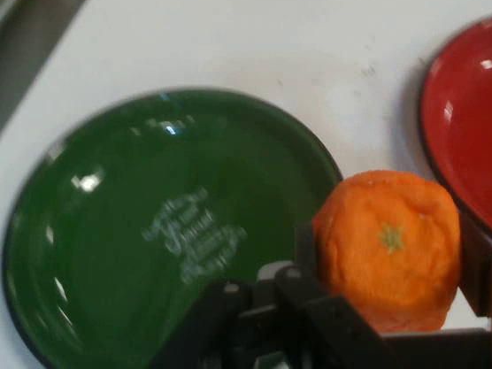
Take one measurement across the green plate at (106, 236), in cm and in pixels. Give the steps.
Physical size ≈ 22.2 cm
Opposite edges: (13, 320), (289, 115)
Size in the image = √((289 − 13)² + (320 − 115)²) = 344 px
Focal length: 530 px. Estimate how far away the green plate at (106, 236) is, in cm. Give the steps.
Distance from the camera = focal length × physical size ÷ size in the image = 530 × 22.2 ÷ 344 = 34.2 cm
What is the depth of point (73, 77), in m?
0.45
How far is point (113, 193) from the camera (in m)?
0.39
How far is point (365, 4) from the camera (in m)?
0.50
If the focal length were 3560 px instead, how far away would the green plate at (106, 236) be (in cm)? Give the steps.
Distance from the camera = focal length × physical size ÷ size in the image = 3560 × 22.2 ÷ 344 = 229.7 cm
